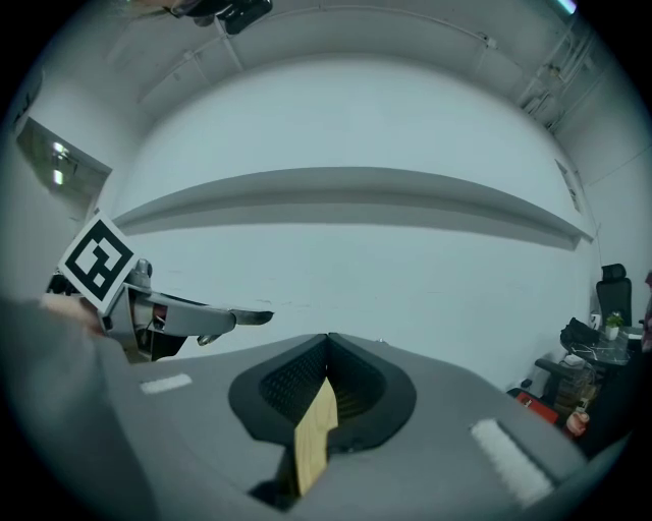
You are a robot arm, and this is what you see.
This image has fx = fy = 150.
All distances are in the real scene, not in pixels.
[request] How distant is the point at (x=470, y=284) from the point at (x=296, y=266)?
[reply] 760 millimetres.
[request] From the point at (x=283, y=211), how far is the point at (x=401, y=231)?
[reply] 518 millimetres.
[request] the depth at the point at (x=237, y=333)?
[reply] 593 millimetres.
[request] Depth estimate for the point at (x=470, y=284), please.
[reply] 530 millimetres.
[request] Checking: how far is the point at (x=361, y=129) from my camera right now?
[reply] 521 millimetres.
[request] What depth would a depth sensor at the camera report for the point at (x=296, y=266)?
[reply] 617 millimetres.
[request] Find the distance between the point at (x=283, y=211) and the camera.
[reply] 663 millimetres.
